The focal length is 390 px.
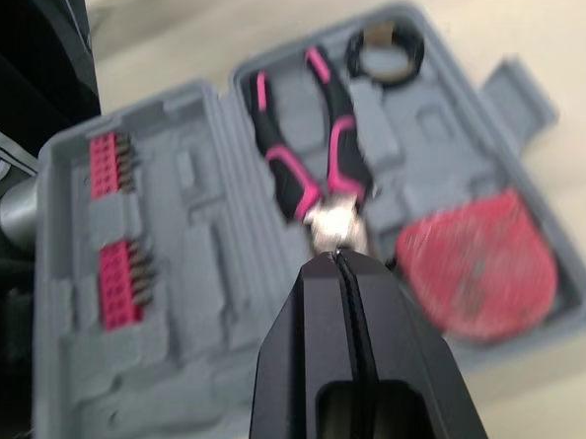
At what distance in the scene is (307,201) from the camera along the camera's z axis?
191 mm

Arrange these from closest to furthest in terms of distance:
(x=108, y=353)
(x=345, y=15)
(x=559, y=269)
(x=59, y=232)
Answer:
(x=559, y=269) < (x=108, y=353) < (x=59, y=232) < (x=345, y=15)

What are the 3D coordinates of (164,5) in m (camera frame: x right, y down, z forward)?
(-0.105, -0.174, 0.317)

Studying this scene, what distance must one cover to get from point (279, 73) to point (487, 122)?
0.128 meters

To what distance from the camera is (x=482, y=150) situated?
18.9 cm

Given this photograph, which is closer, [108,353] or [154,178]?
[108,353]

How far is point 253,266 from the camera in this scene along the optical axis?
7.34 inches

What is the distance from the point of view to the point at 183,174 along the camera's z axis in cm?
22.6

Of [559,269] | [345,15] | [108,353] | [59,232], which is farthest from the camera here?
[345,15]

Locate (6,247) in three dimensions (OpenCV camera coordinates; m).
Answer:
(-0.238, 0.023, 0.321)

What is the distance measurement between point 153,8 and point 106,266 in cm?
23.0

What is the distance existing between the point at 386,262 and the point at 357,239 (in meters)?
0.017

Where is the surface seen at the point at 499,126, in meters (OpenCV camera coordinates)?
(0.098, -0.044, 0.182)

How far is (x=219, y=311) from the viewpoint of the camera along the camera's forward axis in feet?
0.588

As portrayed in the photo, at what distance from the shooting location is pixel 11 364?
0.233m

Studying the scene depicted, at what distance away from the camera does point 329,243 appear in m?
0.183

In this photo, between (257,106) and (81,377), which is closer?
(81,377)

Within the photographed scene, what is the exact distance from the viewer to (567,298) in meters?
0.154

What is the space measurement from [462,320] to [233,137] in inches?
5.98

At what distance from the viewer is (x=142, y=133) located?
248mm

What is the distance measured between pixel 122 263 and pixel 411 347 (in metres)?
0.175

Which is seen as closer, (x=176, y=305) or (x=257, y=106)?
(x=176, y=305)

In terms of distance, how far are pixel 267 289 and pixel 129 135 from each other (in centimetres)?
14.3
